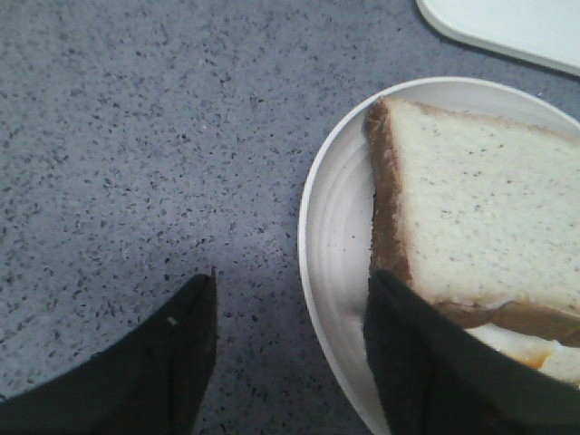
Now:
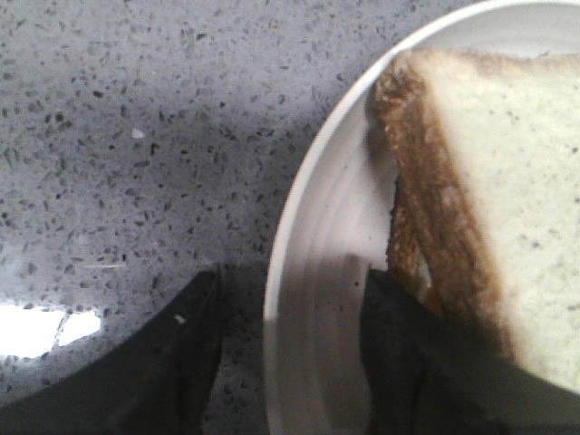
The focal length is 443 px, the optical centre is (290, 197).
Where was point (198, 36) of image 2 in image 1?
[259, 100]
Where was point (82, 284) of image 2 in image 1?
[190, 223]
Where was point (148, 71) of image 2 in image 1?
[231, 116]
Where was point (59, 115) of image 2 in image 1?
[183, 135]
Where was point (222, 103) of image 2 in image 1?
[271, 134]
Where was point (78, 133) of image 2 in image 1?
[193, 145]
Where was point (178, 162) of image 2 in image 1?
[246, 163]
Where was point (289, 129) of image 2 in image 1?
[310, 150]
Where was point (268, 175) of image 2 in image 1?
[298, 174]
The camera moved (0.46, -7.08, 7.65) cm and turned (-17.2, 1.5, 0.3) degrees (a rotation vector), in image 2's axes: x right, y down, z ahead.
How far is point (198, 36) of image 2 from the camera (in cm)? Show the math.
In image 1: (259, 100)
Lens distortion: small
With the camera's turn undone = (259, 100) rotated by (17.2, -1.5, -0.3) degrees = (242, -54)
Parallax in y = -54 - 36 = -90 px
Pixels from centre = -54 - 197 = -251 px
Depth = (focal length * move down - pixels from centre * move ahead) / parallax = (443 * (-7.08) - (-251) * 7.65) / (-90) = (-3136.44 - (-1920.15)) / (-90) = -1216.29 / (-90) = 13.5 cm
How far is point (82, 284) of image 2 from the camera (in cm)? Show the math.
In image 1: (190, 223)
Lens distortion: small
With the camera's turn undone = (190, 223) rotated by (17.2, -1.5, -0.3) degrees = (174, 88)
Parallax in y = 88 - 284 = -196 px
Pixels from centre = 88 - 197 = -109 px
Depth = (focal length * move down - pixels from centre * move ahead) / parallax = (443 * (-7.08) - (-109) * 7.65) / (-196) = (-3136.44 - (-833.85)) / (-196) = -2302.59 / (-196) = 11.7 cm
